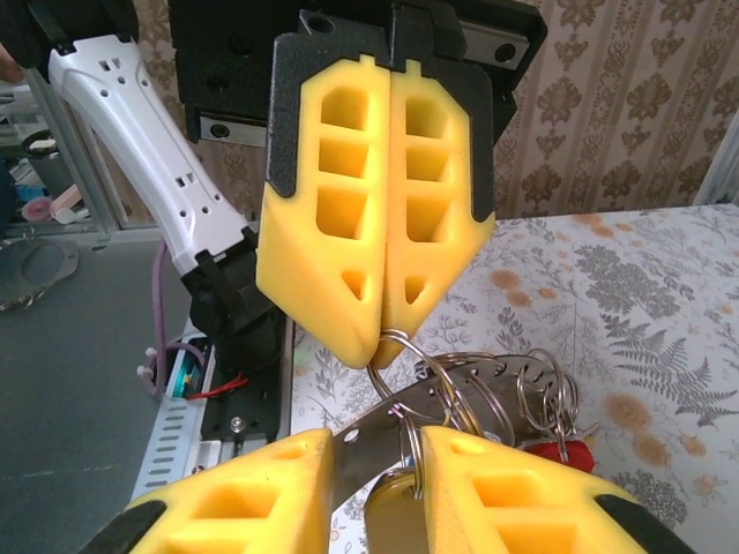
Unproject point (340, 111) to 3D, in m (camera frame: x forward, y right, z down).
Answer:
(0.100, -0.007, -0.037)

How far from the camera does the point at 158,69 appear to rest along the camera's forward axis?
0.586m

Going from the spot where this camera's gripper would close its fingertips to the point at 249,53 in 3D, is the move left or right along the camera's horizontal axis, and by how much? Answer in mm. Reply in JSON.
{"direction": "left", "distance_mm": 33}

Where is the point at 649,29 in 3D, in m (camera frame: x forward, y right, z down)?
(0.622, 0.387, -0.346)

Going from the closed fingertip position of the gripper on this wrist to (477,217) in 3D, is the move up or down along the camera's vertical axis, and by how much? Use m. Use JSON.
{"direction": "up", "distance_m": 0.049}

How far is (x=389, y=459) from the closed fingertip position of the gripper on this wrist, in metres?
0.030

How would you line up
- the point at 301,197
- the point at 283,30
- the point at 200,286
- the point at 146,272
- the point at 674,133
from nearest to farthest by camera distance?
the point at 301,197
the point at 283,30
the point at 200,286
the point at 146,272
the point at 674,133

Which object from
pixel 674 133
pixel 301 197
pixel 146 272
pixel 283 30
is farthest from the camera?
pixel 674 133

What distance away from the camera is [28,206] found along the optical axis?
75.3cm

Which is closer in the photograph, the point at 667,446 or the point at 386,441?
the point at 386,441

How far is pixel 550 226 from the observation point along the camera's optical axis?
68.8cm

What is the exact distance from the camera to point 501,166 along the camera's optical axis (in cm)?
73.3

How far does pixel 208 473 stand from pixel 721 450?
1.578 feet

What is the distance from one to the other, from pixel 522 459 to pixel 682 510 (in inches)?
15.44

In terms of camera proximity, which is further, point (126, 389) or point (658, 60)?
point (658, 60)

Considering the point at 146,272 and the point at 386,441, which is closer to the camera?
the point at 386,441

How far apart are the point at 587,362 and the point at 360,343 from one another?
457mm

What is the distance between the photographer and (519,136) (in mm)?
703

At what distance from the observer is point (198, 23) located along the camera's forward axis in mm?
108

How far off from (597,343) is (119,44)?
1.788 feet

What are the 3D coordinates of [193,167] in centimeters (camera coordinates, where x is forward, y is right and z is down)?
(38.7, -15.5, -9.4)

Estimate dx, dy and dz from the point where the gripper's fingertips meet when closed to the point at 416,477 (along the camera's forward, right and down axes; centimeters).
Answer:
(1.3, 0.9, 1.2)

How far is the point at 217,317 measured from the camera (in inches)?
15.43

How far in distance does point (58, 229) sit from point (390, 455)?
0.786m

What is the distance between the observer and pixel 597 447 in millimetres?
401

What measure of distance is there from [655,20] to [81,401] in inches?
33.60

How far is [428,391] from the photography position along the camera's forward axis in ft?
0.389
